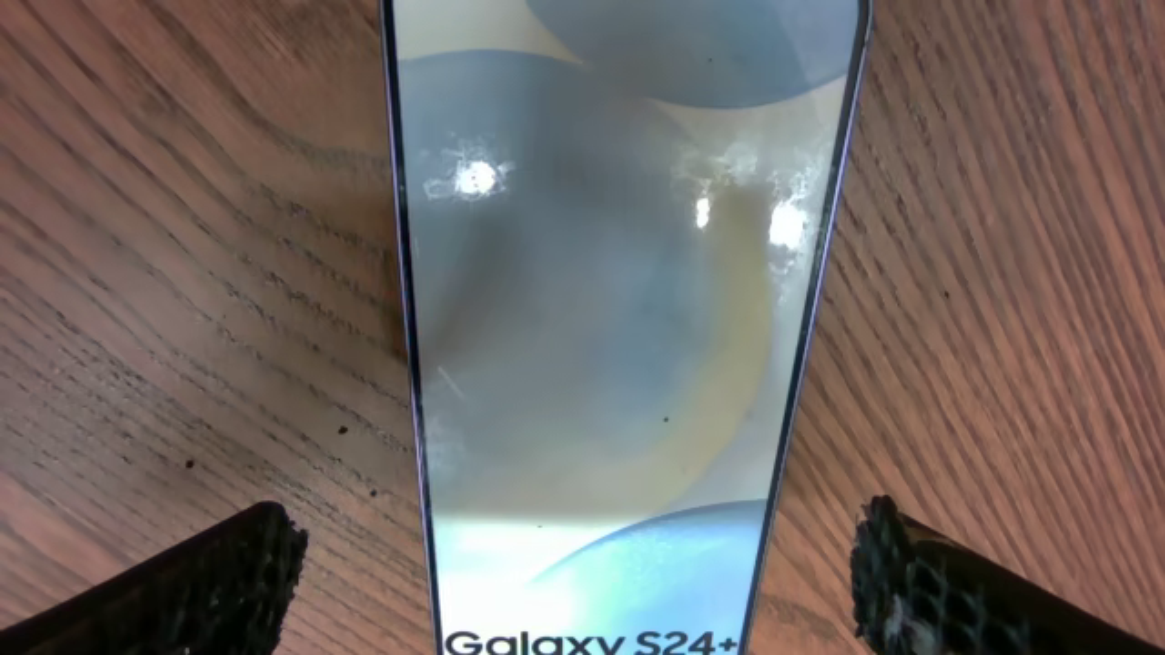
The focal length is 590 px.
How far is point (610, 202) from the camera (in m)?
0.103
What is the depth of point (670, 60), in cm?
9.5
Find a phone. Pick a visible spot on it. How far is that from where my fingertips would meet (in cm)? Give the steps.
Where the fingertips would meet: at (578, 538), depth ~ 9.5 cm
Phone: at (621, 130), depth ~ 9.9 cm
Ahead = object depth - fingertip depth = 9.9 - 9.5 = 0.4 cm
Right of the fingertips ~ 0.7 cm
Down from the fingertips ~ -6.7 cm
Straight-line distance = sqrt(ahead**2 + right**2 + down**2) = sqrt(0.4**2 + 0.7**2 + (-6.7)**2) = 6.7 cm
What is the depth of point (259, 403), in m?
0.124
